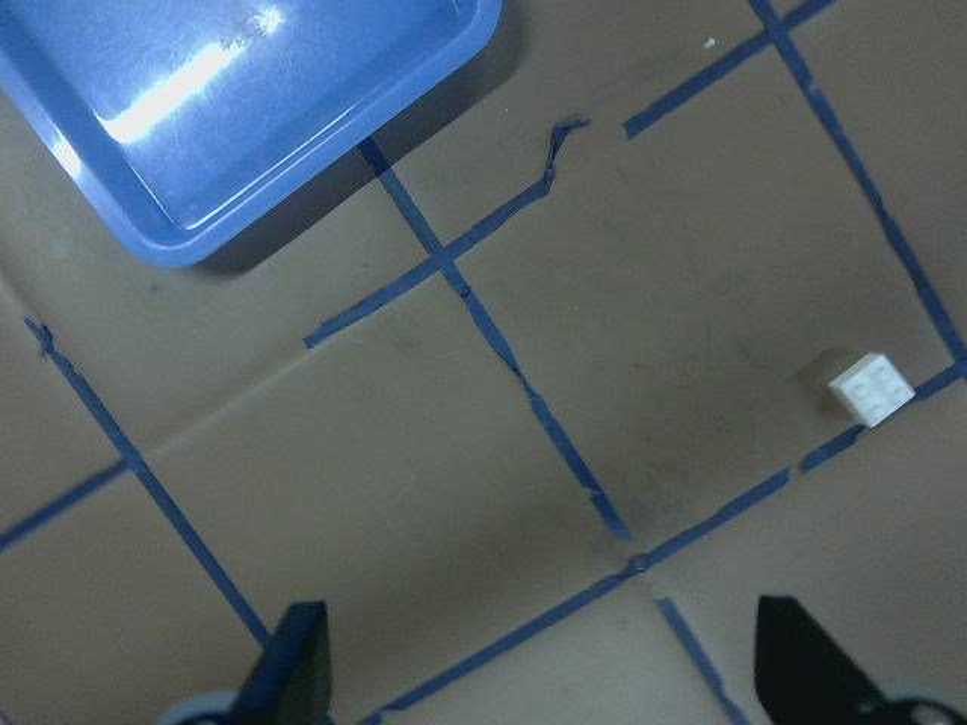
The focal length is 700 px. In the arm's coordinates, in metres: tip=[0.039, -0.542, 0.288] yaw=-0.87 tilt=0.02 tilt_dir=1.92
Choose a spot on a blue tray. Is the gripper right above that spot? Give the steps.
Blue tray: at (186, 112)
Going straight down, the gripper lands at: (514, 414)
Gap right in the image: about -0.196 m
Gap up in the image: about 0.191 m
Image right, in the arm's axes = (cos(yaw), sin(yaw)) = (cos(-0.87), sin(-0.87)) = (0.645, -0.764)
Image up, in the arm's axes = (-sin(yaw), cos(yaw)) = (0.764, 0.645)
Move = gap right * image right + gap up * image up = -0.196 * (0.645, -0.764) + 0.191 * (0.764, 0.645) = (0.020, 0.273) m
Target = tip + move = (0.039, -0.542) + (0.020, 0.273) = (0.059, -0.269) m
Distance to move = sqrt(0.020^2 + 0.273^2) = 0.274 m
Lined up (within 0.02 m)? 0.274 >= 0.02, so no
